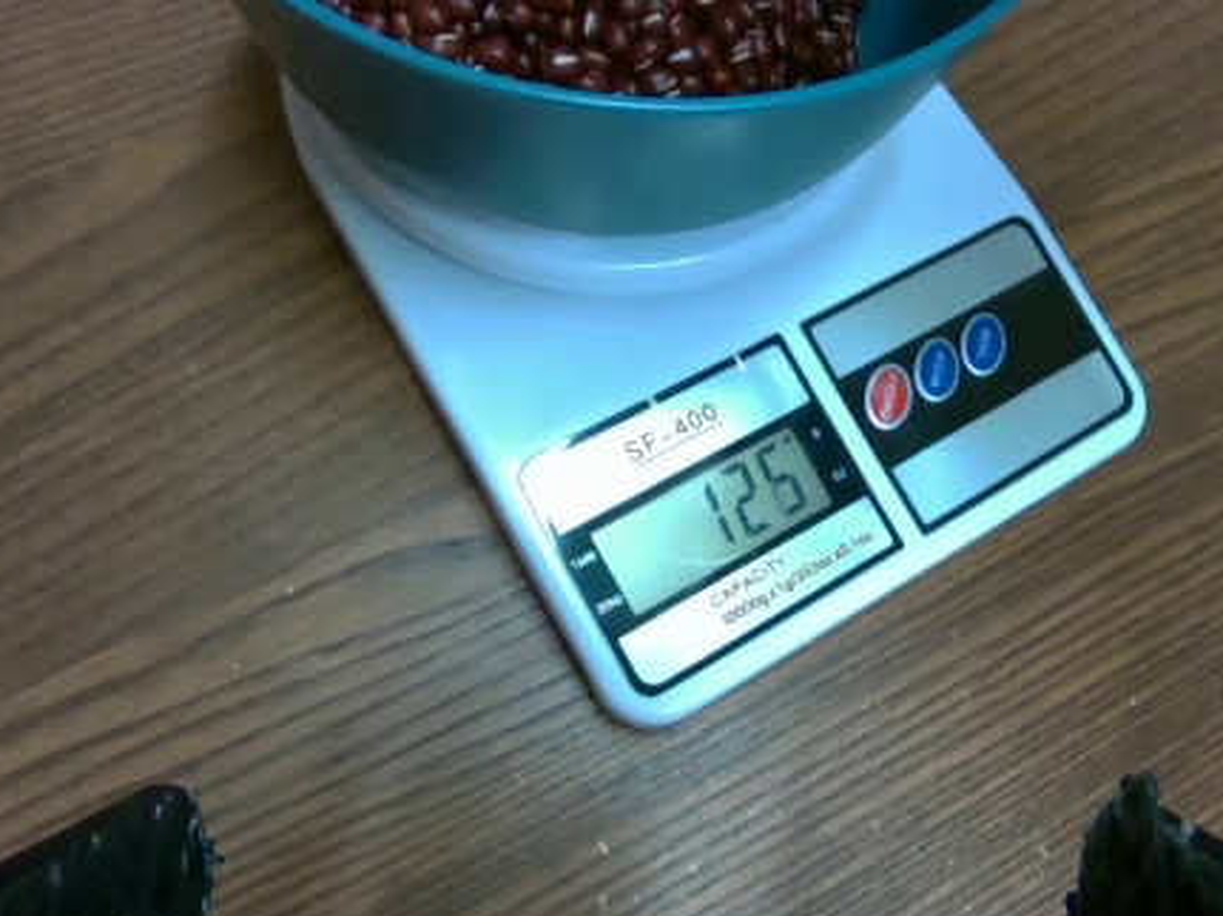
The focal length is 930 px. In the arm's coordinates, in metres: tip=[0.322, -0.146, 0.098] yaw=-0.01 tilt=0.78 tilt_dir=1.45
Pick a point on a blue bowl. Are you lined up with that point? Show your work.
Blue bowl: at (578, 160)
Going straight down, the gripper lands at: (599, 829)
Offset right in the image ≈ -0.010 m
Offset up in the image ≈ 0.099 m
Image right, in the arm's axes = (cos(yaw), sin(yaw)) = (cos(-0.01), sin(-0.01)) = (1.000, -0.010)
Image up, in the arm's axes = (-sin(yaw), cos(yaw)) = (0.010, 1.000)
Move = offset right × image right + offset up × image up = -0.010 × (1.000, -0.010) + 0.099 × (0.010, 1.000) = (-0.009, 0.099) m
Target = tip + move = (0.322, -0.146) + (-0.009, 0.099) = (0.313, -0.047) m
Length of the move = √((-0.009)² + 0.099²) = 0.099 m
Lined up (within 0.02 m)? 0.099 ≥ 0.02, so no
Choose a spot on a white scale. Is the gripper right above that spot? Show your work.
White scale: at (760, 399)
Going straight down, the gripper lands at: (599, 829)
Offset right in the image ≈ 0.032 m
Offset up in the image ≈ 0.091 m
Image right, in the arm's axes = (cos(yaw), sin(yaw)) = (cos(-0.01), sin(-0.01)) = (1.000, -0.010)
Image up, in the arm's axes = (-sin(yaw), cos(yaw)) = (0.010, 1.000)
Move = offset right × image right + offset up × image up = 0.032 × (1.000, -0.010) + 0.091 × (0.010, 1.000) = (0.033, 0.091) m
Target = tip + move = (0.322, -0.146) + (0.033, 0.091) = (0.355, -0.055) m
Length of the move = √(0.033² + 0.091²) = 0.097 m
Lined up (within 0.02 m)? 0.097 ≥ 0.02, so no
